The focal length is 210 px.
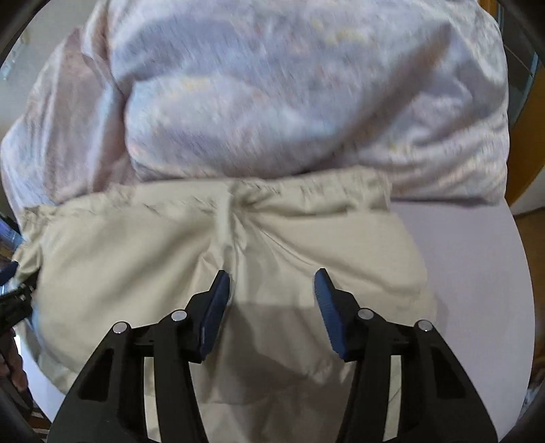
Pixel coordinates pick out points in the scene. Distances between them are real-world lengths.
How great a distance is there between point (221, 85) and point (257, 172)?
0.096 metres

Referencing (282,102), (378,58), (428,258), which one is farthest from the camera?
(428,258)

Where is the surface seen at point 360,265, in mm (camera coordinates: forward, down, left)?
(123, 29, -56)

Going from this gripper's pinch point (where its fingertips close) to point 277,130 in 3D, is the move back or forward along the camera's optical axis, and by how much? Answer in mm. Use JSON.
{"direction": "forward", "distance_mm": 43}

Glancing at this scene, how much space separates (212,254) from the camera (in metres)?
0.131

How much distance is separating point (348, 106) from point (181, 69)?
6.50 inches

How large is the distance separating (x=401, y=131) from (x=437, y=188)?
0.095 m

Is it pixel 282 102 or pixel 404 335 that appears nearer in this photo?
pixel 404 335

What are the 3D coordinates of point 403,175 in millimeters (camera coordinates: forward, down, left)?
(192, -49, -142)

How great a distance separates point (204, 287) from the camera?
0.389 ft

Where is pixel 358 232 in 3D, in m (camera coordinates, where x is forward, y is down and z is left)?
(0.137, 0.008, -0.060)

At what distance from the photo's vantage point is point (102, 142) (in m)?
0.188

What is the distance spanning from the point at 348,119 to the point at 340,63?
0.050 m

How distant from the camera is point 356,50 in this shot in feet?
0.362

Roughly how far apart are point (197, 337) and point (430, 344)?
86 millimetres

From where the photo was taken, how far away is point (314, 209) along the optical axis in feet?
0.489

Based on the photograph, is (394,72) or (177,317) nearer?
(177,317)

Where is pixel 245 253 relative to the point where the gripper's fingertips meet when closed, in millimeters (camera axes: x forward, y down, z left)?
(1, -16, 18)

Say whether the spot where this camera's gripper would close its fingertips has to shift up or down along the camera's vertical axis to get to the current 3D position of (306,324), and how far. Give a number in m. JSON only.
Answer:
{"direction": "down", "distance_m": 0.022}

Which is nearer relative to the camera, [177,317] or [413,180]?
[177,317]

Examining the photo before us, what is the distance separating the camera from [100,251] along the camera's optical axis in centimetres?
11.8

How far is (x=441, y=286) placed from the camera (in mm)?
172

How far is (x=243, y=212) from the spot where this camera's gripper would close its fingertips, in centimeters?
5.3

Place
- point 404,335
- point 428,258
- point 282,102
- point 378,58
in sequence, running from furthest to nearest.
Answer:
point 428,258, point 282,102, point 378,58, point 404,335

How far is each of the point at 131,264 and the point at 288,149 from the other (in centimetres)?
16.1

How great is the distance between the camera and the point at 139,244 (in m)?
0.124

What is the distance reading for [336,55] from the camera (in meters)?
0.117
